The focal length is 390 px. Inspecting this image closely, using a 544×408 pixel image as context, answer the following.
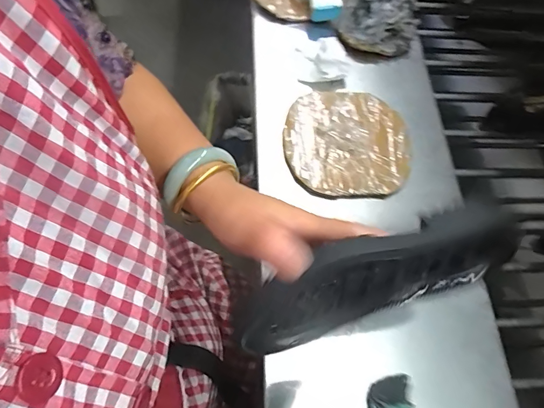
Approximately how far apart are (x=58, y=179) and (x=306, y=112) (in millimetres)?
318

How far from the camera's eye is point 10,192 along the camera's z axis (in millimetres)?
202

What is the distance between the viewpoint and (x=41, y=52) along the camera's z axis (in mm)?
203

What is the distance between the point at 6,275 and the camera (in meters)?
0.199

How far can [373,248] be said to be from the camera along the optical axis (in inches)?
9.26

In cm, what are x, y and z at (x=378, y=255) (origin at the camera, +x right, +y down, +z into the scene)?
(6.5, 3.1, 23.5)

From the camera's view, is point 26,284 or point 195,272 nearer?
point 26,284

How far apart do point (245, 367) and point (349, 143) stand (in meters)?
0.300

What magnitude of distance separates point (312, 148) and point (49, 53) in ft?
0.975

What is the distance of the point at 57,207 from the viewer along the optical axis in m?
0.218

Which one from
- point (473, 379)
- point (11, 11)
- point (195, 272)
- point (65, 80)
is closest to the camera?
point (11, 11)

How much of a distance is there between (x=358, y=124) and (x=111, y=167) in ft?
1.057

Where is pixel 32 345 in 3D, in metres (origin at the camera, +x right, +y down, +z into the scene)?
(-0.123, 0.073, 0.198)

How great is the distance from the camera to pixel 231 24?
171.5 cm

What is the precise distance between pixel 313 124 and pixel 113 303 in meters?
0.313

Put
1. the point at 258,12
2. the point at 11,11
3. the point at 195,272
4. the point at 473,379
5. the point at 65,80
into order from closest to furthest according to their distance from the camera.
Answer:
the point at 11,11, the point at 65,80, the point at 473,379, the point at 195,272, the point at 258,12

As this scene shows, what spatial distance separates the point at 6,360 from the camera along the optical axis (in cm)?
18.5

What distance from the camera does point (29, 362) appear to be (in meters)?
0.196

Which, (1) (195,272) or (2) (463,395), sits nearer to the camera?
(2) (463,395)

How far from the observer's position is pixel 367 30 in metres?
0.534

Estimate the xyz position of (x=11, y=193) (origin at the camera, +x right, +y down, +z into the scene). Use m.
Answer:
(-0.137, -0.006, 0.203)

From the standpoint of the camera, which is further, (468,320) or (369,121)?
(369,121)

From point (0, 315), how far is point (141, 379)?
0.322 feet
